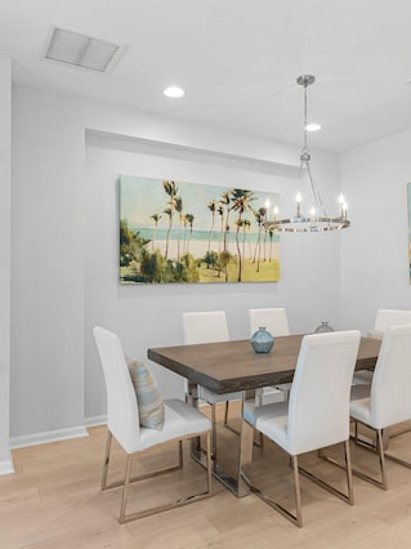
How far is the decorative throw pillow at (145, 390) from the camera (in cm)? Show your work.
Edge pixels: (141, 360), (155, 429)
True size ≈ 37.8 cm
Size in the image = √((155 − 141)² + (429 − 360)²) = 70 px
Focal length ≈ 420 px
Distance = focal length × true size ÷ size in the image = 420 × 37.8 ÷ 70 = 226.8 cm
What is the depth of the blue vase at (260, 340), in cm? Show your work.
Edge pixels: (262, 326), (262, 354)
True size ≈ 18.8 cm
Size in the image = 354 − 326 = 28 px
Distance = focal length × true size ÷ size in the image = 420 × 18.8 ÷ 28 = 282.0 cm
